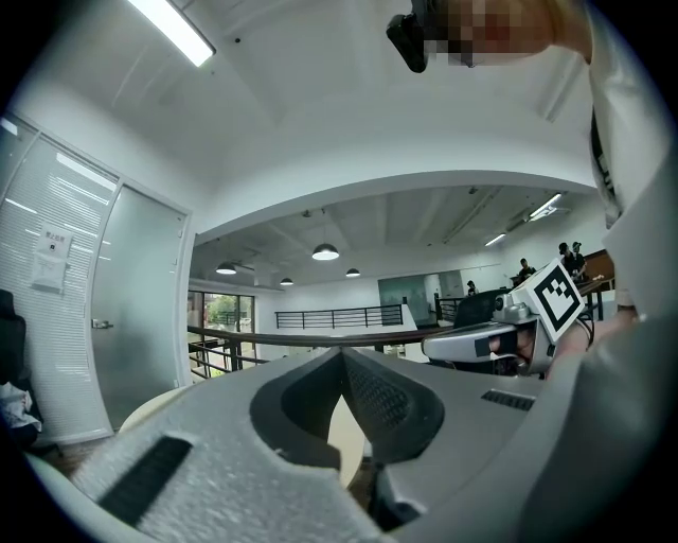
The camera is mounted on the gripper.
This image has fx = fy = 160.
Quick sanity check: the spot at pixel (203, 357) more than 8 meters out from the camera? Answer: no
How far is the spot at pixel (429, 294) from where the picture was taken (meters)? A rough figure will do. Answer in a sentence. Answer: In camera coordinates, the spot at pixel (429, 294) has a depth of 6.55 meters.
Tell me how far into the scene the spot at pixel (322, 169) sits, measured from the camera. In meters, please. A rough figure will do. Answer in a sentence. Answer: Relative to the camera, the spot at pixel (322, 169) sits at a depth of 1.32 meters.
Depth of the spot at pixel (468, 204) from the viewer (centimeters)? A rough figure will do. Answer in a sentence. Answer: The camera sees the spot at pixel (468, 204) at a depth of 382 centimeters.
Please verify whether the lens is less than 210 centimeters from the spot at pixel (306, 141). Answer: yes
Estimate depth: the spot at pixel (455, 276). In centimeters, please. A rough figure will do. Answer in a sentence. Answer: The spot at pixel (455, 276) appears at a camera distance of 632 centimeters.
